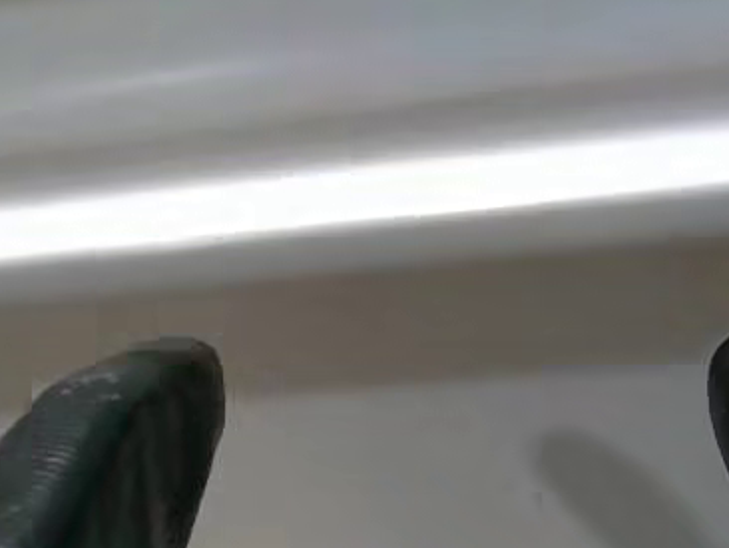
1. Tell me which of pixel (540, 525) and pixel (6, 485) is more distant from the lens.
Pixel (540, 525).
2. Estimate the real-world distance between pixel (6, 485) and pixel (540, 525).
That's roughly 19 centimeters.
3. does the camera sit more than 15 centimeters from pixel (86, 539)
no
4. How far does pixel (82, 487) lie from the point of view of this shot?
It's roughly 6 centimeters from the lens.
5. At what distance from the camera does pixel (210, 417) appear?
Its depth is about 9 centimeters.
